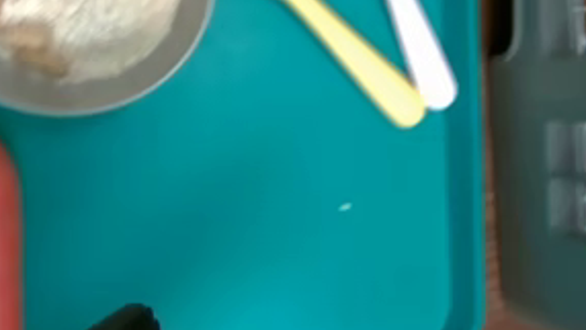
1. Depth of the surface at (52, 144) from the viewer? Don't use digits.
Thirty-four centimetres.
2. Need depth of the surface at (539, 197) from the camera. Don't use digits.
Thirty-six centimetres.
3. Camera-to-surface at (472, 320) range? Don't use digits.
Thirty-nine centimetres.
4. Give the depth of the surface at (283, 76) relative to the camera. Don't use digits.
Thirty-six centimetres.
